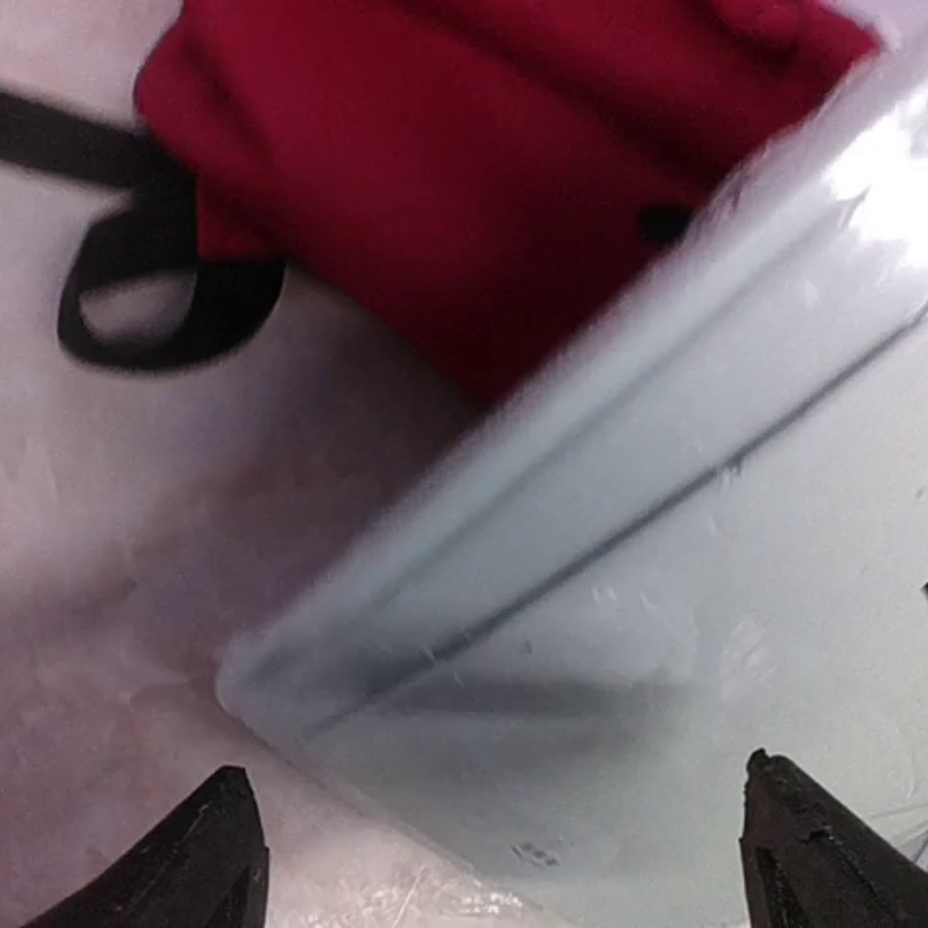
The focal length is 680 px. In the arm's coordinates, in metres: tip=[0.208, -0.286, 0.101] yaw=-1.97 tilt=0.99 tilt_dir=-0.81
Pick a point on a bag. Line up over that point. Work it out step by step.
Bag: at (513, 155)
Going straight down, the gripper lands at: (392, 788)
Error right in the picture ≈ 0.010 m
Error up in the picture ≈ 0.145 m
Picture right, in the arm's axes = (cos(yaw), sin(yaw)) = (cos(-1.97), sin(-1.97)) = (-0.389, -0.921)
Picture up, in the arm's axes = (-sin(yaw), cos(yaw)) = (0.921, -0.389)
Move = error right × picture right + error up × picture up = 0.010 × (-0.389, -0.921) + 0.145 × (0.921, -0.389) = (0.130, -0.066) m
New position = tip + move = (0.208, -0.286) + (0.130, -0.066) = (0.338, -0.352) m
Length of the move = √(0.130² + (-0.066)²) = 0.146 m
Lined up to begin with (within 0.02 m)? 0.146 ≥ 0.02, so no
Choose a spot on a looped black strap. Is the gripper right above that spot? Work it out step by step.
Looped black strap: at (167, 319)
Going straight down, the gripper lands at: (392, 788)
Error right in the picture ≈ -0.060 m
Error up in the picture ≈ 0.128 m
Picture right, in the arm's axes = (cos(yaw), sin(yaw)) = (cos(-1.97), sin(-1.97)) = (-0.389, -0.921)
Picture up, in the arm's axes = (-sin(yaw), cos(yaw)) = (0.921, -0.389)
Move = error right × picture right + error up × picture up = -0.060 × (-0.389, -0.921) + 0.128 × (0.921, -0.389) = (0.141, 0.005) m
New position = tip + move = (0.208, -0.286) + (0.141, 0.005) = (0.349, -0.281) m
Length of the move = √(0.141² + 0.005²) = 0.141 m
Lined up (within 0.02 m)? 0.141 ≥ 0.02, so no
